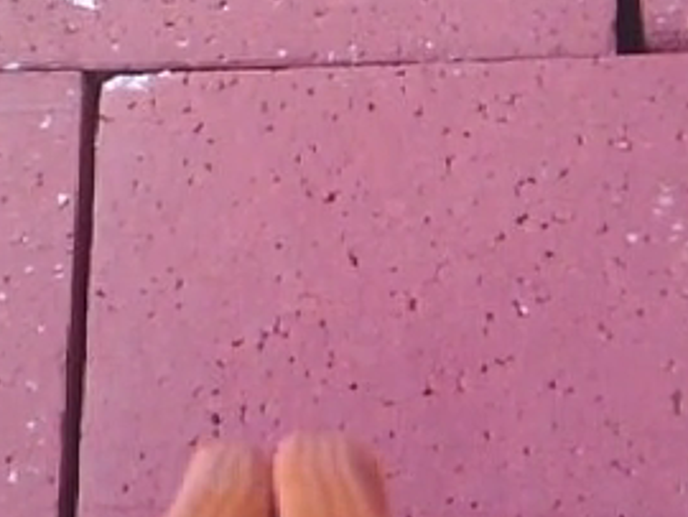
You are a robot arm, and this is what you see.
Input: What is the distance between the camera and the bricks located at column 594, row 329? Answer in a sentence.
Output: The bricks located at column 594, row 329 sit about 24.7 centimeters away.
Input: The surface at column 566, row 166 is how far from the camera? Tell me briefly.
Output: 25.3 centimeters, roughly.
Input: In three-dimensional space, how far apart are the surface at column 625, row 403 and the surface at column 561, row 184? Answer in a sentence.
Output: The distance is about 4.4 centimeters.
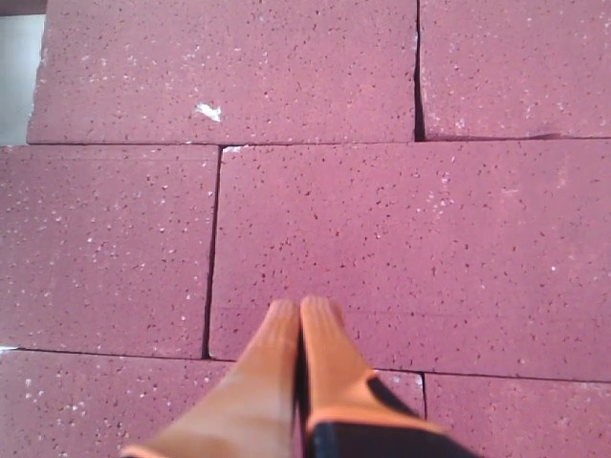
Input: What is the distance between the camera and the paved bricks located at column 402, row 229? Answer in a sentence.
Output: The paved bricks located at column 402, row 229 sit about 24.9 centimeters away.
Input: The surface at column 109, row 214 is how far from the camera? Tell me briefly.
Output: 27.5 centimeters, roughly.
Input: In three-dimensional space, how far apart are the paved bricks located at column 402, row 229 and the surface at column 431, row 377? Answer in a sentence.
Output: The distance is about 7.4 centimeters.
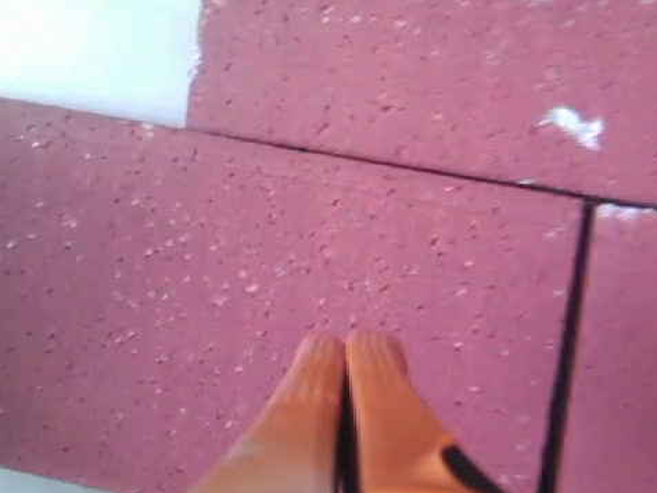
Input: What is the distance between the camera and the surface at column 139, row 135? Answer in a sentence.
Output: The surface at column 139, row 135 sits about 21.3 centimeters away.
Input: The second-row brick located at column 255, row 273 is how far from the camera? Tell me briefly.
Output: 21.2 centimeters, roughly.
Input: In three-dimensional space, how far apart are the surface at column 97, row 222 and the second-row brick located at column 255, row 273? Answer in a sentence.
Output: The distance is about 5.2 centimeters.
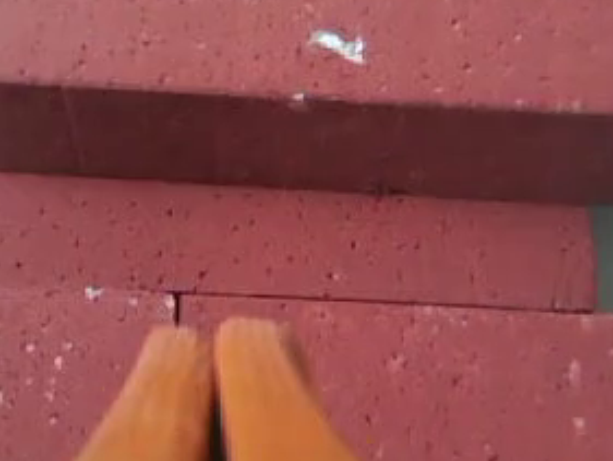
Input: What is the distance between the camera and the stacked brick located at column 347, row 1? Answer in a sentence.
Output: The stacked brick located at column 347, row 1 sits about 31.5 centimeters away.
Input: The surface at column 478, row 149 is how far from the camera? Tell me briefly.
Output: 31.5 centimeters, roughly.
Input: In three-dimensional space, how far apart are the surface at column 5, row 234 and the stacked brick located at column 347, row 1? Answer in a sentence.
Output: The distance is about 12.5 centimeters.
